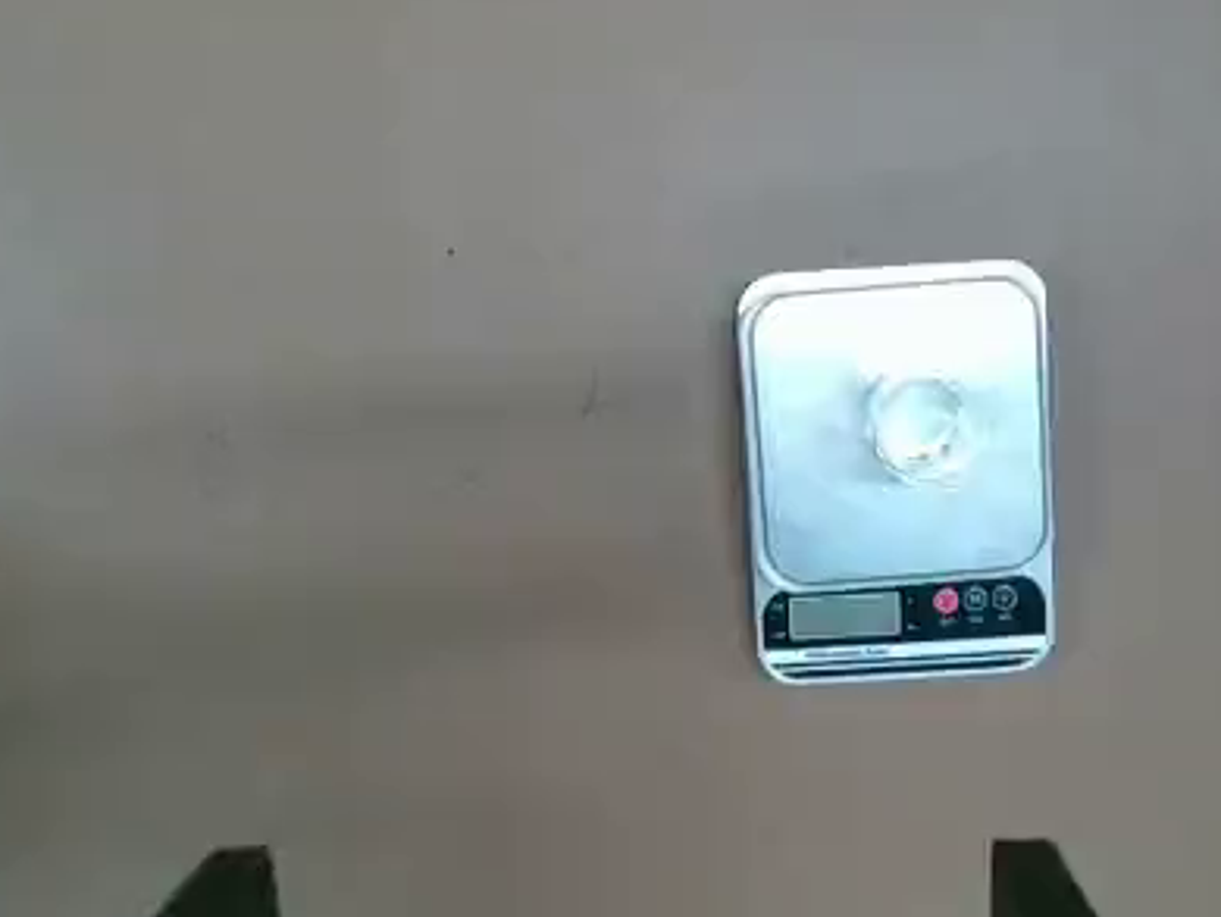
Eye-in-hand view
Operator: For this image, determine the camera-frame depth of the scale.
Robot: Around 567 millimetres.
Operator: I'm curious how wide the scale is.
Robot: Close to 141 millimetres.
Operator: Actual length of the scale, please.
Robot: Approximately 198 millimetres.
